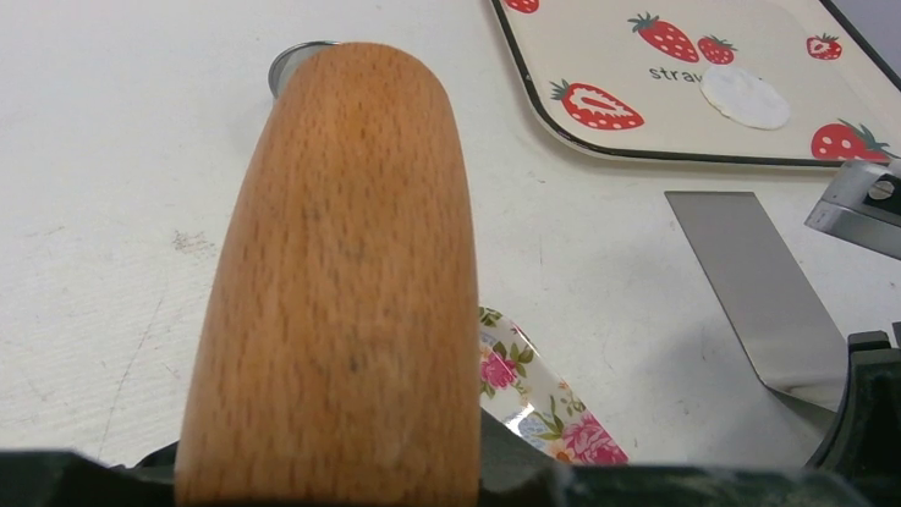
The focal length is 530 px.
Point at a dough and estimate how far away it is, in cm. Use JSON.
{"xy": [741, 94], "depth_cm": 41.0}
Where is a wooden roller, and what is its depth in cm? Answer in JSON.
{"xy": [330, 430], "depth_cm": 5.5}
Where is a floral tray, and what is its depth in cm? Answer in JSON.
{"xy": [528, 397], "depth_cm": 24.8}
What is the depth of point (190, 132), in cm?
29.5
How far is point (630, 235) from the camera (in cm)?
31.7
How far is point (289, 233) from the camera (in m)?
0.067
